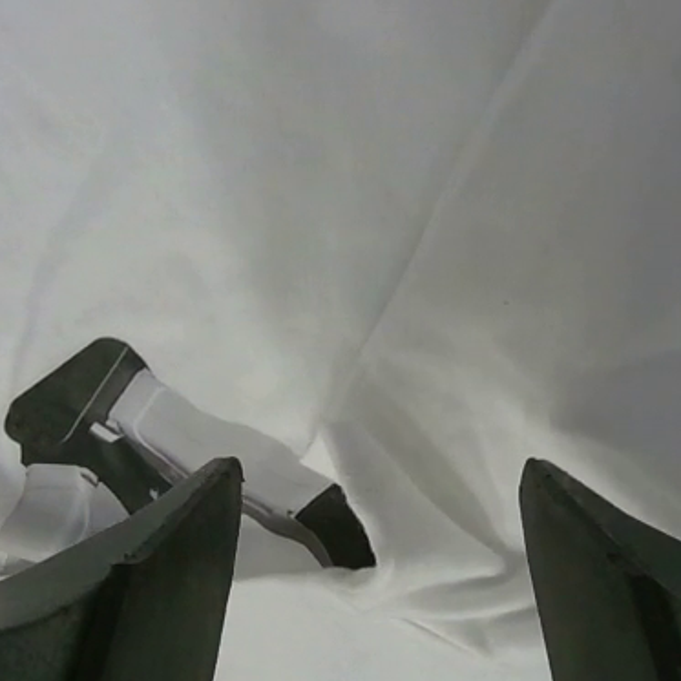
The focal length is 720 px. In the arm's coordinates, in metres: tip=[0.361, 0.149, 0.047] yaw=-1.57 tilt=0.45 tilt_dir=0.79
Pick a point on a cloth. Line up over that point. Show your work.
Cloth: pixel (442, 212)
Going straight down, the gripper lands at: (428, 387)
Offset right in the picture ≈ 0.003 m
Offset up in the picture ≈ 0.046 m
Picture right, in the arm's axes = (cos(yaw), sin(yaw)) = (cos(-1.57), sin(-1.57)) = (0.001, -1.000)
Picture up, in the arm's axes = (-sin(yaw), cos(yaw)) = (1.000, 0.001)
Move = offset right × picture right + offset up × picture up = 0.003 × (0.001, -1.000) + 0.046 × (1.000, 0.001) = (0.046, -0.003) m
New position = tip + move = (0.361, 0.149) + (0.046, -0.003) = (0.407, 0.146) m
Length of the move = √(0.046² + (-0.003)²) = 0.046 m
Lined up before the move (within 0.02 m)? 0.046 ≥ 0.02, so no
